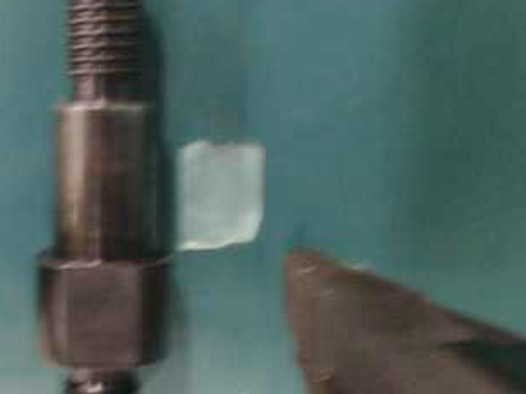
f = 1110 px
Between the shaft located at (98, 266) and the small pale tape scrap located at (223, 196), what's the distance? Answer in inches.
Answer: Best guess: 1.0 in.
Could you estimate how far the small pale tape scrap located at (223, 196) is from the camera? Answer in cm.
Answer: Maybe 16.5 cm.
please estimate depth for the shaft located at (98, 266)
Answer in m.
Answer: Roughly 0.152 m.
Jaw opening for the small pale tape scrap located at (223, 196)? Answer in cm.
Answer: Probably around 1.3 cm.
